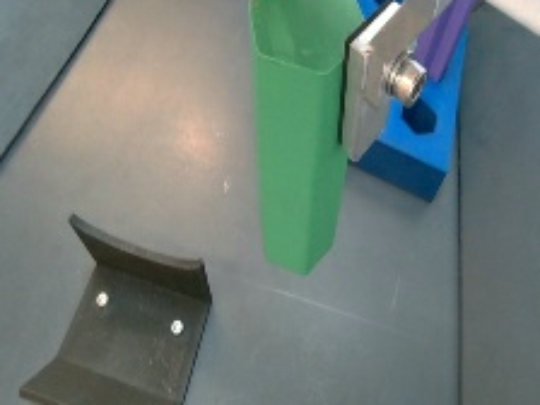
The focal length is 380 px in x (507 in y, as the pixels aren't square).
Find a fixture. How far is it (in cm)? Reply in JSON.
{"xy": [121, 329], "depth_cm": 34.9}
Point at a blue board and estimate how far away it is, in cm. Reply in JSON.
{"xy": [411, 160], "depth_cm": 41.7}
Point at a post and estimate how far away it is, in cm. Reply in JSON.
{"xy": [302, 172], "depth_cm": 13.7}
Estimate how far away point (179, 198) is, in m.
0.42
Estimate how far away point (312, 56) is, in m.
0.11
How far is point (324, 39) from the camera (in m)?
0.12
